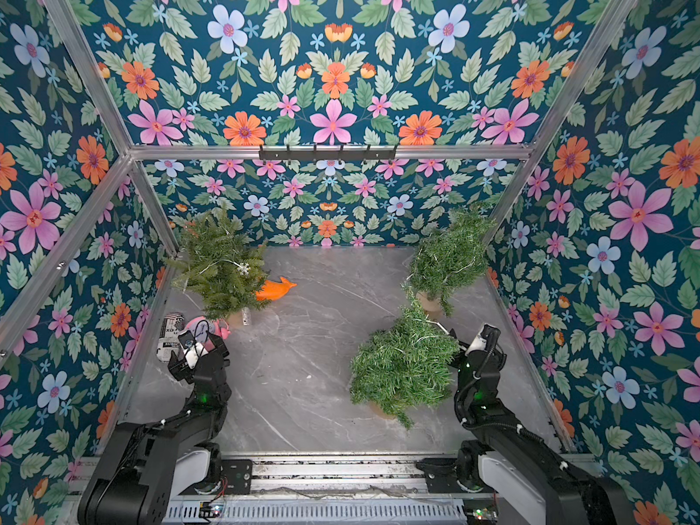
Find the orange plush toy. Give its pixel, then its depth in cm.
(271, 290), 106.0 cm
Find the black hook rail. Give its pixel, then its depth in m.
(264, 155), 0.933 m
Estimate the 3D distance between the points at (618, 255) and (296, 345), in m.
0.814
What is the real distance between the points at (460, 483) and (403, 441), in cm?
14.4
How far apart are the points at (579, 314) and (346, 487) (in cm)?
72.9
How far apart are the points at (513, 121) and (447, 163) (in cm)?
19.4
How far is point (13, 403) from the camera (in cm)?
61.7
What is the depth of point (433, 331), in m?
0.578
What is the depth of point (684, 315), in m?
0.590
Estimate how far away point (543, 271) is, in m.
0.945
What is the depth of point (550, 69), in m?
0.795
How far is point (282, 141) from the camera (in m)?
0.938
